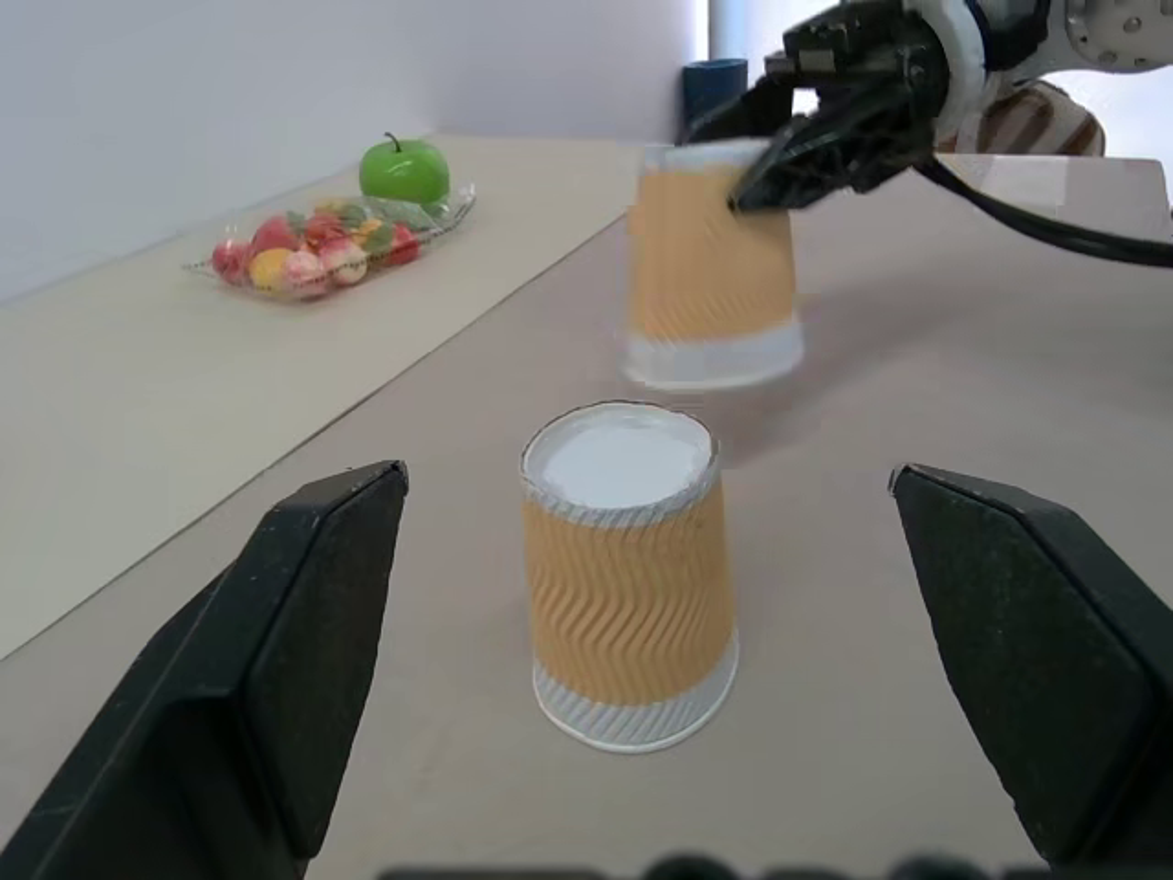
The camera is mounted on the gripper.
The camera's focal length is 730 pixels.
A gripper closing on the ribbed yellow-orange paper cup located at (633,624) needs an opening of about 5.6 cm.
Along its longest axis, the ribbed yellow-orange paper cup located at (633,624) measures 10.4 cm.
